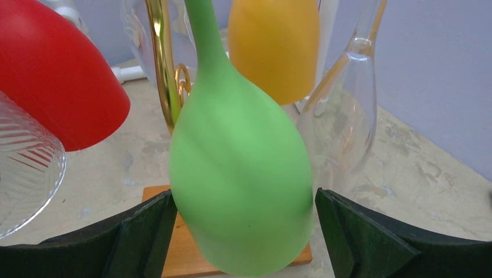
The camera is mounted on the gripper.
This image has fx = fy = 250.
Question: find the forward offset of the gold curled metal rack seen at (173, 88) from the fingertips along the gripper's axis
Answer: Close to 3.2 centimeters.

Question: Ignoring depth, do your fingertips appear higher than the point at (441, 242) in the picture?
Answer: Yes.

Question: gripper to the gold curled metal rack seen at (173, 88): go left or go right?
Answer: Left.

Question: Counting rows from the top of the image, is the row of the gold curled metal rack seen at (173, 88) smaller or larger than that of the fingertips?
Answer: The row number is smaller for the gold curled metal rack seen at (173, 88).

